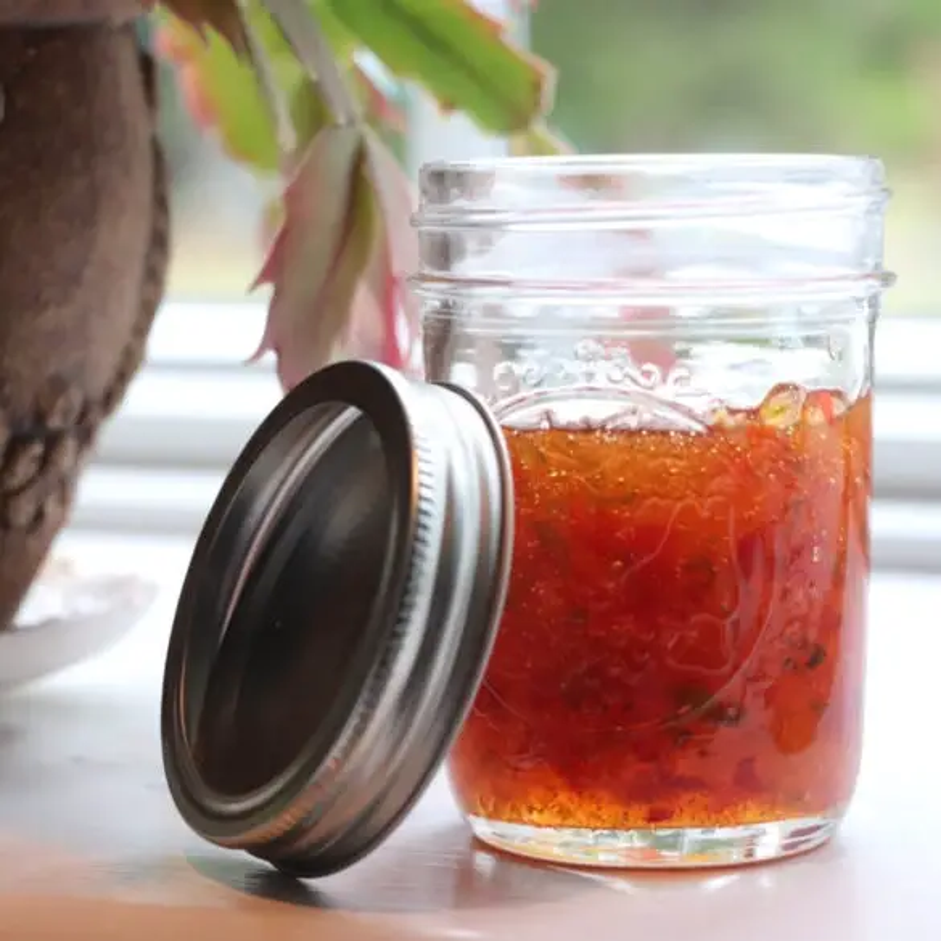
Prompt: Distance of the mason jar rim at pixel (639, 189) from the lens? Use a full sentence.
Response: The mason jar rim at pixel (639, 189) appears at a camera distance of 38.4 cm.

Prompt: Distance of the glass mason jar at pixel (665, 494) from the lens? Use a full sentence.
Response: The glass mason jar at pixel (665, 494) appears at a camera distance of 36.5 cm.

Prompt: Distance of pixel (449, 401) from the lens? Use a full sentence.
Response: Pixel (449, 401) appears at a camera distance of 36.4 cm.

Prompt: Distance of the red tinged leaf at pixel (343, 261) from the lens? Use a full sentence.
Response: The red tinged leaf at pixel (343, 261) appears at a camera distance of 43.5 cm.

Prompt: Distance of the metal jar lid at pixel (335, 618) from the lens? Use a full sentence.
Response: The metal jar lid at pixel (335, 618) appears at a camera distance of 36.8 cm.

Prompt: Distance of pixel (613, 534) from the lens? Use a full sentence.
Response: Pixel (613, 534) appears at a camera distance of 36.4 cm.

